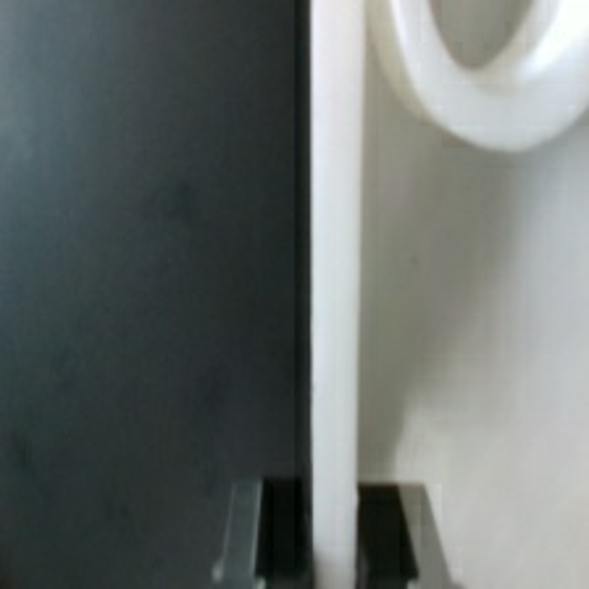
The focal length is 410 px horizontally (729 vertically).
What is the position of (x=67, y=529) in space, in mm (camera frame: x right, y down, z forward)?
(-70, 41, 126)

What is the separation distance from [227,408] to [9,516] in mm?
73

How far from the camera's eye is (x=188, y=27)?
9.9 centimetres

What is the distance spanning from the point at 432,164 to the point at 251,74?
0.147 ft

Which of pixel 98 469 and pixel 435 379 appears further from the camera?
pixel 98 469

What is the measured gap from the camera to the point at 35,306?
4.51 inches

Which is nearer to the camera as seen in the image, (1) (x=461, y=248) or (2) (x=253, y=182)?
(1) (x=461, y=248)

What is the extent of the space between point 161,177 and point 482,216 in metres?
0.075

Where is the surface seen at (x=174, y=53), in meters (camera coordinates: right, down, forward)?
(-0.030, -0.032, 0.100)

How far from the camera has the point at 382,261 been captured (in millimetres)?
81

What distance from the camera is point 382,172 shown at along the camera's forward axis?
78 millimetres

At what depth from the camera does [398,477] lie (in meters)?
0.086

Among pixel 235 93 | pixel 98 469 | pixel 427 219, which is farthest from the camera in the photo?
pixel 98 469

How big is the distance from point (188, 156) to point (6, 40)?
4.8 centimetres

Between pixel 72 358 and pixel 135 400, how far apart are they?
1.9 cm

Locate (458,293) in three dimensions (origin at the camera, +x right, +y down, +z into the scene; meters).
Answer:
(0.031, 0.000, 0.082)

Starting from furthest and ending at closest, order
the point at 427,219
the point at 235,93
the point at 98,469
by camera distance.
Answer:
the point at 98,469 > the point at 235,93 > the point at 427,219

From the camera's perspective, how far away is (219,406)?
114mm

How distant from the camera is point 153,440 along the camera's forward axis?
0.118 m

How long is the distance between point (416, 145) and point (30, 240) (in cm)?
10.0

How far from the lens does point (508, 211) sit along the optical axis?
7.9 cm

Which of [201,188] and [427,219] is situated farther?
[201,188]

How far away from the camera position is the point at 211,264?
10.8cm
